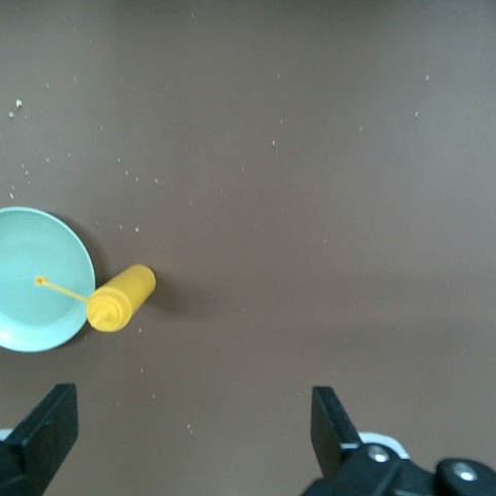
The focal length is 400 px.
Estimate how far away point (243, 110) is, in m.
0.520
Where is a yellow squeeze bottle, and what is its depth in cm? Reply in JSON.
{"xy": [120, 300], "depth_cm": 41.5}
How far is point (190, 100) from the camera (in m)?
0.521
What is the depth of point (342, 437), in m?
0.114
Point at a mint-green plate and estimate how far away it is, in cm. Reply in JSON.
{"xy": [20, 280], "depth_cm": 55.9}
